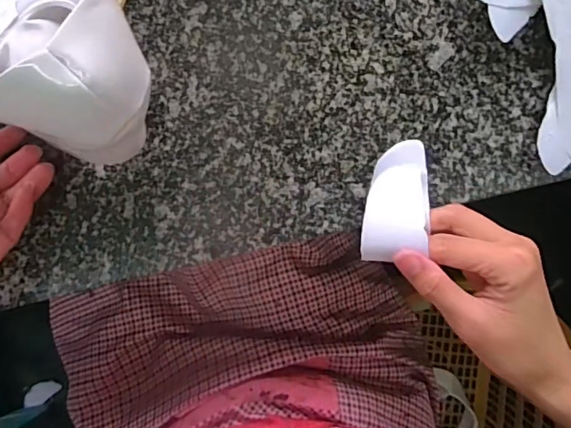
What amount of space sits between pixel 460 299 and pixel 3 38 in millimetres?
327

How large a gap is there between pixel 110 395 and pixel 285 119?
13.40 inches

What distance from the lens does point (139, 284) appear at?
51.5cm

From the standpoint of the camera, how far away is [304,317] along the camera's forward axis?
489 millimetres

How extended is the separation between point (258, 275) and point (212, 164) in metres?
0.184

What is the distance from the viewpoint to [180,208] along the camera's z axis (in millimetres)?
340

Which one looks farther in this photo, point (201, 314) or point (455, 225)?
point (201, 314)

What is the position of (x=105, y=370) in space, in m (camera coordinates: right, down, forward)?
(-0.176, 0.149, 0.511)

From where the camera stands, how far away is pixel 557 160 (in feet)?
1.085

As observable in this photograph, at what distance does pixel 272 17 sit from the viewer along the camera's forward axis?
324mm

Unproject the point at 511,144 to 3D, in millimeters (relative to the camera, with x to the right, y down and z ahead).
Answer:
(158, -50, 346)

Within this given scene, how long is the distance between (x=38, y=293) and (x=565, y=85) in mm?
377

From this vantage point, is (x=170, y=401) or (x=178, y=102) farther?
(x=170, y=401)

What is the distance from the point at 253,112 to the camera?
0.333m

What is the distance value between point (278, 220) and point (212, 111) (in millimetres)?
87

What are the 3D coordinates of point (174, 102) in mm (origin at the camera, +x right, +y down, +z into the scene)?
(-76, -77, 329)

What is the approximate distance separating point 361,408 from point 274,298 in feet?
0.401

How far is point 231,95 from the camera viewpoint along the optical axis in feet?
1.086

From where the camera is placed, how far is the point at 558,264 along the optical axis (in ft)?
3.996

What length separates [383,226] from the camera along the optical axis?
32.3 centimetres

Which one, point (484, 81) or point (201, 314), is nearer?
point (484, 81)
